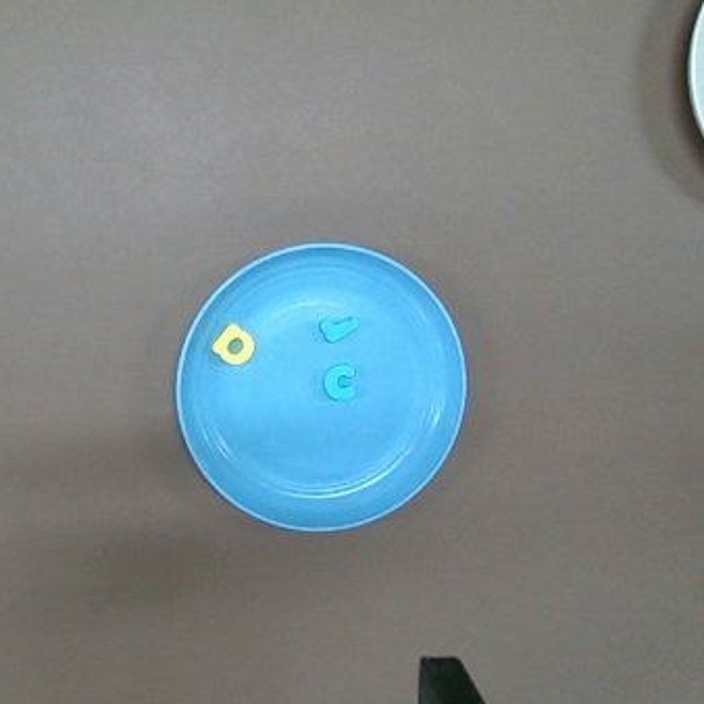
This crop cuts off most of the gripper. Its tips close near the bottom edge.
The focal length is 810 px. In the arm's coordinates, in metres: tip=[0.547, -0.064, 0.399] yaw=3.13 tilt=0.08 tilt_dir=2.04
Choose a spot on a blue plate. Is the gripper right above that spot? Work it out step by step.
Blue plate: pixel (321, 375)
Going straight down, the gripper lands at: (196, 370)
Error right in the image ≈ 0.087 m
Error up in the image ≈ -0.008 m
Image right, in the arm's axes = (cos(yaw), sin(yaw)) = (cos(3.13), sin(3.13)) = (-1.000, 0.012)
Image up, in the arm's axes = (-sin(yaw), cos(yaw)) = (-0.012, -1.000)
Move = error right × image right + error up × image up = 0.087 × (-1.000, 0.012) + (-0.008) × (-0.012, -1.000) = (-0.087, 0.009) m
Target = tip + move = (0.547, -0.064) + (-0.087, 0.009) = (0.460, -0.055) m
Distance to move = √((-0.087)² + 0.009²) = 0.087 m
Lined up (within 0.02 m)? 0.087 ≥ 0.02, so no
